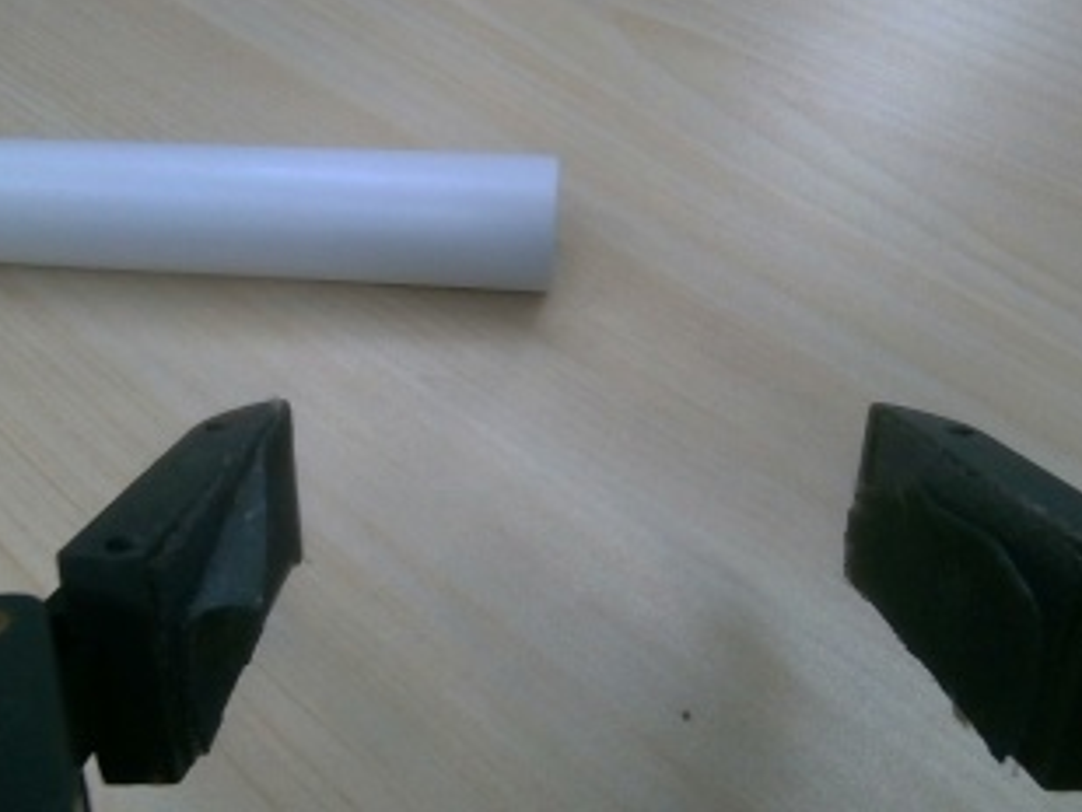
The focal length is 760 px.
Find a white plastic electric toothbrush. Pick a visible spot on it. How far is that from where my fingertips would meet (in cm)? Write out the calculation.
Where the fingertips would meet: at (563, 435), depth ≈ 11.2 cm
White plastic electric toothbrush: at (341, 215), depth ≈ 14.5 cm
Ahead = object depth - fingertip depth = 14.5 - 11.2 = 3.3 cm
Right of the fingertips ≈ -4.0 cm
Down from the fingertips ≈ -4.0 cm
Distance = √(ahead² + right² + down²) = √(3.3² + (-4.0)² + (-4.0)²) = 6.5 cm
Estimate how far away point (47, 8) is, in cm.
20.5
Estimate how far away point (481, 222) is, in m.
0.143
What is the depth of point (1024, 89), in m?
0.179
